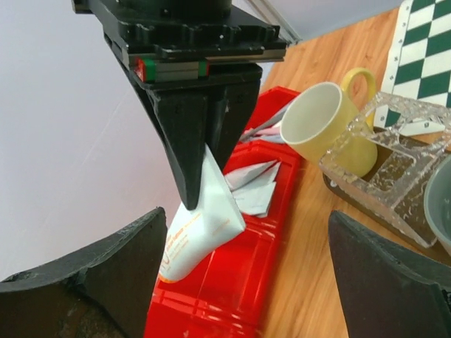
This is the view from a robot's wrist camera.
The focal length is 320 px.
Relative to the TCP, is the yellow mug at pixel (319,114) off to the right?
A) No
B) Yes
B) Yes
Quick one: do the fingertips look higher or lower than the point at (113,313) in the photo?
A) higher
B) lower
A) higher
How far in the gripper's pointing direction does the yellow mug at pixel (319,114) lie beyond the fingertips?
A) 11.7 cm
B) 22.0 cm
B) 22.0 cm
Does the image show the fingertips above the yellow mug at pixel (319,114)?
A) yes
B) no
B) no
